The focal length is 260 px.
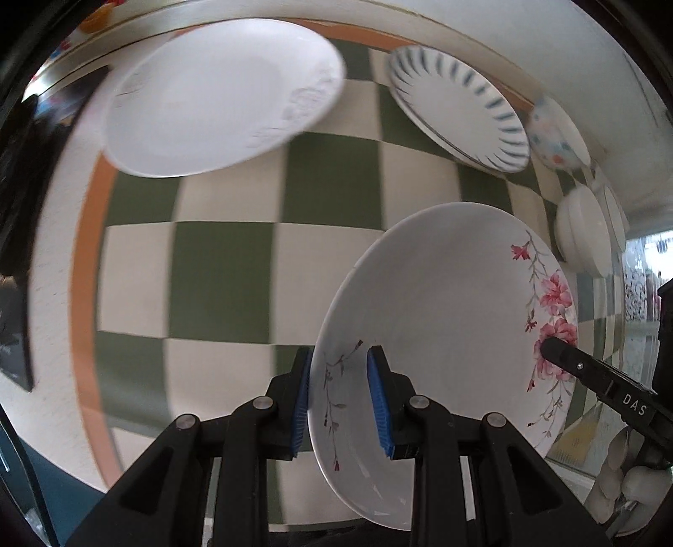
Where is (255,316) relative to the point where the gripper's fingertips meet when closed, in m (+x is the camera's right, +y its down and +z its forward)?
(-0.056, -0.015, 0.032)

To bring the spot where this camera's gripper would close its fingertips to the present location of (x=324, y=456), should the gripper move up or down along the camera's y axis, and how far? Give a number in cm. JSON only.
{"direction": "down", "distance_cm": 3.8}

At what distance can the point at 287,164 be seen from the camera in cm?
17.4

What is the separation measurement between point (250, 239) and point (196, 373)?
0.100m

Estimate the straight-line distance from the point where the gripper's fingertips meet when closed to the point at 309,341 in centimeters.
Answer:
4.3

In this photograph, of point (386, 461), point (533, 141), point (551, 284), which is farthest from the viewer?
point (533, 141)

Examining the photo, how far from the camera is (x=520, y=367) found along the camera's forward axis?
0.145 m

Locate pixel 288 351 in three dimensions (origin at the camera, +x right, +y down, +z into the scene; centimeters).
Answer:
(-3.5, 4.4, 16.5)

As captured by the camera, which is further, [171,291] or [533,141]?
[533,141]

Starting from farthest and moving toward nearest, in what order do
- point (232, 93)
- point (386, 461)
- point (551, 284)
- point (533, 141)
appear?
point (533, 141) > point (232, 93) > point (551, 284) > point (386, 461)

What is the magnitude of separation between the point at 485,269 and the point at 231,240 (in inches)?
6.53

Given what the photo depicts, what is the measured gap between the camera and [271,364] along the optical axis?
162mm

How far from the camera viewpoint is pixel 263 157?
6.73 inches

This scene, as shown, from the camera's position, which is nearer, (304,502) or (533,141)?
(304,502)

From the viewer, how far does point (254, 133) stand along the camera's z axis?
0.167m

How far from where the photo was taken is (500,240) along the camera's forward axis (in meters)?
0.134

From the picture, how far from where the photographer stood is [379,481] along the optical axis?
0.102 meters

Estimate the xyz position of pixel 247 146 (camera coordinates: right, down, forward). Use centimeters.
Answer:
(-6.6, -9.8, 15.4)

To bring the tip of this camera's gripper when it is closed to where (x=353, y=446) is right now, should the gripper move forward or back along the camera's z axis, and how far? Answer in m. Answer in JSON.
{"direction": "back", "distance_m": 0.023}

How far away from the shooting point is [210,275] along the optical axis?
0.517 feet

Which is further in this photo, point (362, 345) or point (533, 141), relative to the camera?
point (533, 141)

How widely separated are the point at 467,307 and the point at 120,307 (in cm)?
24.2

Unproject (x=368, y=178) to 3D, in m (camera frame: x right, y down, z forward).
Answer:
(0.021, -0.083, 0.187)

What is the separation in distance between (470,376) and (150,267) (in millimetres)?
232

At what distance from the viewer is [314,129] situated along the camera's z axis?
0.594 ft

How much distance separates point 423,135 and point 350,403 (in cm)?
22.9

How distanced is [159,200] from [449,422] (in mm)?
216
